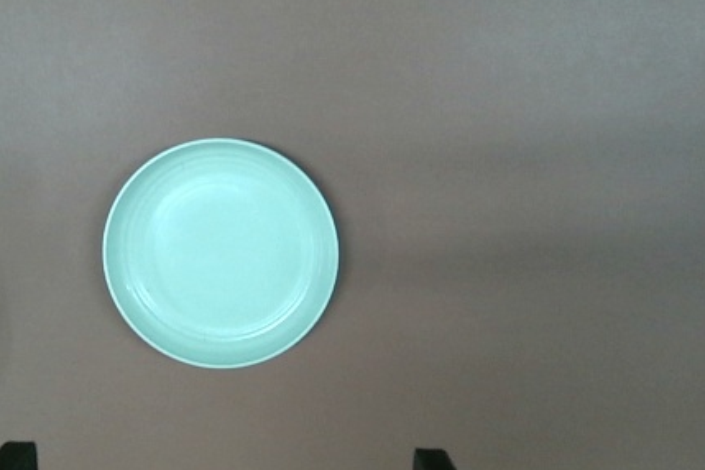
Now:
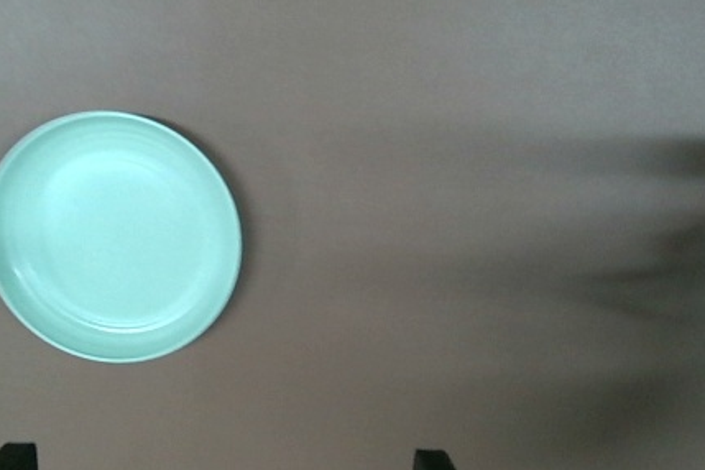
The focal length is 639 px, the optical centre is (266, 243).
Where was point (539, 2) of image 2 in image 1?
out of view
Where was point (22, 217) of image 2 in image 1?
[134, 244]
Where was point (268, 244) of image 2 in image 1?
[359, 243]
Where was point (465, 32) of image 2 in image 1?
[519, 32]
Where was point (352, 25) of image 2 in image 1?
[417, 38]
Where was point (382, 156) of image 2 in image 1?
[455, 153]
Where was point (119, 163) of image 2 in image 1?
[218, 185]
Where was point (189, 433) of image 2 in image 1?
[301, 428]
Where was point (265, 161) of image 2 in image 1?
[350, 169]
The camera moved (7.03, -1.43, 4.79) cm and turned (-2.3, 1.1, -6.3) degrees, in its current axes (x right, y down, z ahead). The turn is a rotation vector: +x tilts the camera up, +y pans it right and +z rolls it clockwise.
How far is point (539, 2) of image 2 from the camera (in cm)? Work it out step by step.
In image 1: out of view, so can't triangulate
Estimated depth ≈ 46.6 cm
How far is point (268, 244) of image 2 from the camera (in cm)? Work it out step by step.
In image 1: (359, 243)
Lens distortion: small
Corrected for the turn = (359, 243) rotated by (2.3, -1.1, 6.3) degrees = (347, 227)
Disparity in x = 347 - 268 = 79 px
Pixels from centre = 347 - 266 = 81 px
Depth = (focal length * move right - pixels from centre * move ahead) / disparity = (639 * 7.03 - 81 * 4.79) / 79 = (4492.17 - 387.99) / 79 = 4104.18 / 79 = 52.0 cm
